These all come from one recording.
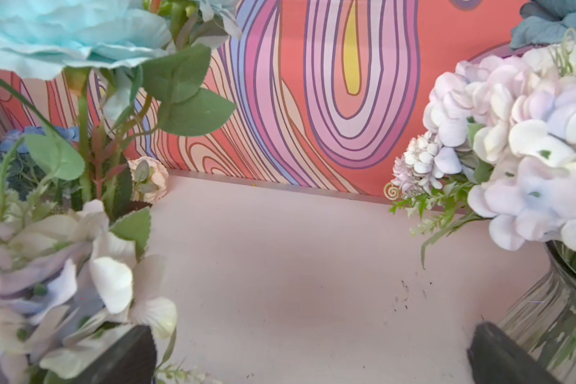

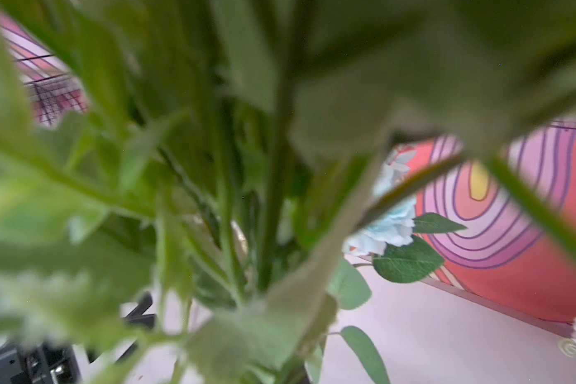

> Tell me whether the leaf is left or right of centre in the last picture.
right
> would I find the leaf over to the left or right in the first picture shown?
left
